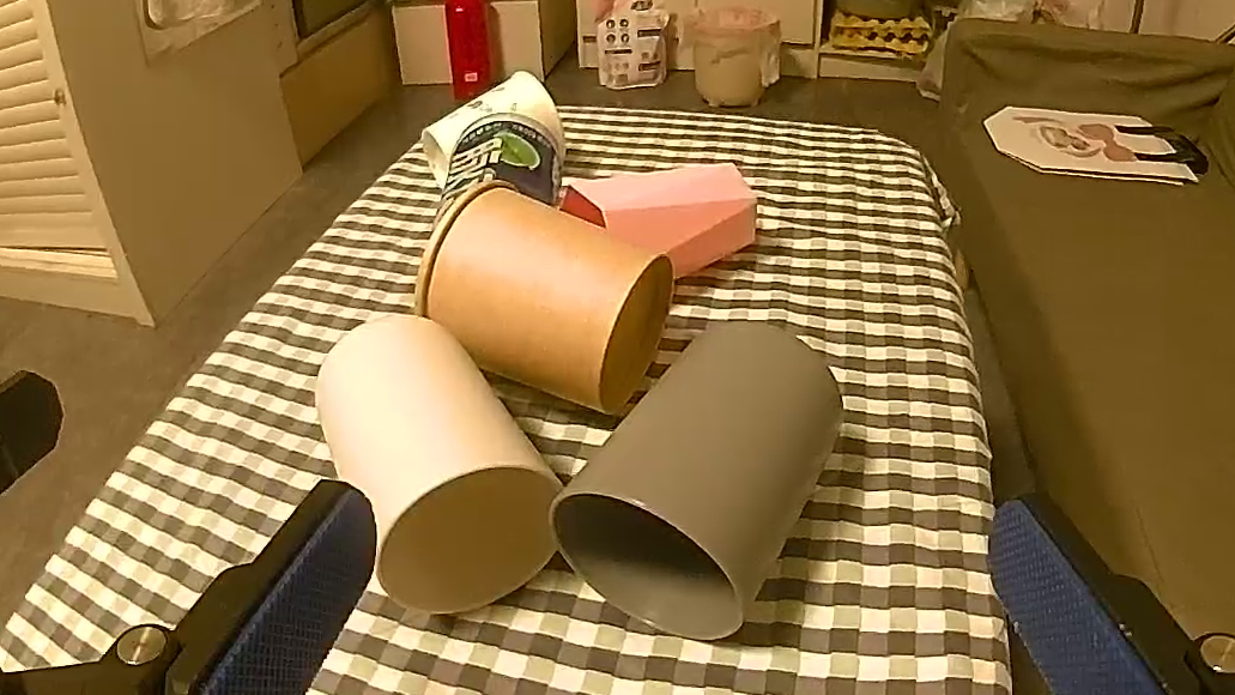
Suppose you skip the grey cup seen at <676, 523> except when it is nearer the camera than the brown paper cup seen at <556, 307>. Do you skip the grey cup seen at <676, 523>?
no
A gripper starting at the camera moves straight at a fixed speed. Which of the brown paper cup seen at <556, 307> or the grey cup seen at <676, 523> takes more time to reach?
the brown paper cup
